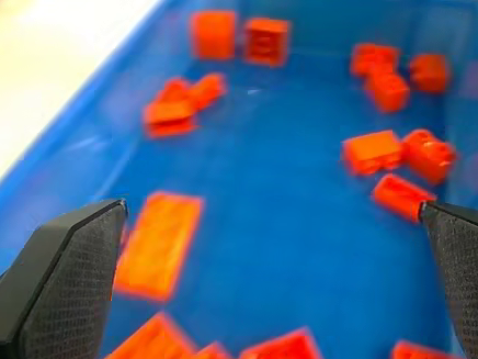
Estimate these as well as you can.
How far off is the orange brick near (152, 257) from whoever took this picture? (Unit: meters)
Around 0.222 m.
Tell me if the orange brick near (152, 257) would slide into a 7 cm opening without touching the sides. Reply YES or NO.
YES
